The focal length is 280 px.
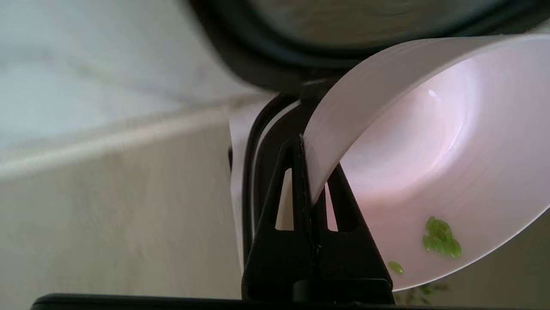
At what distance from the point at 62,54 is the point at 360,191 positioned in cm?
34.7

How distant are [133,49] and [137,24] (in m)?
0.032

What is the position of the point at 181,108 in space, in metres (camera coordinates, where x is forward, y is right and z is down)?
(0.407, -0.137, -0.074)

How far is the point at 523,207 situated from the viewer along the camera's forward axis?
14.0cm

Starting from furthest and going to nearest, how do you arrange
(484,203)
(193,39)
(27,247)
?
(27,247) > (193,39) > (484,203)

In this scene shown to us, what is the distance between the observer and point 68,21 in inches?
11.09

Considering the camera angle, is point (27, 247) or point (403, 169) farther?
point (27, 247)

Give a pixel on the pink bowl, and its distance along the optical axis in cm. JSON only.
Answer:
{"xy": [412, 172], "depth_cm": 17.0}

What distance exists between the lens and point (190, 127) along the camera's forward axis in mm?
442

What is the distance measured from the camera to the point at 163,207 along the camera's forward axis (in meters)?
0.431

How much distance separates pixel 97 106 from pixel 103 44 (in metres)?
0.099

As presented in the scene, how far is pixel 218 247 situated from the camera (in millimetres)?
392

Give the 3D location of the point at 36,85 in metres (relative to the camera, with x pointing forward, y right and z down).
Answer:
(0.332, -0.286, -0.088)

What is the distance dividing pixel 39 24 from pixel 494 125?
15.49 inches

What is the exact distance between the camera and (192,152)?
474mm

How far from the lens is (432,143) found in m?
0.162

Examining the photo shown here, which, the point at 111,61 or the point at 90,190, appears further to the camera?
the point at 90,190

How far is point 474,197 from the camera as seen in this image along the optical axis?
0.157 metres
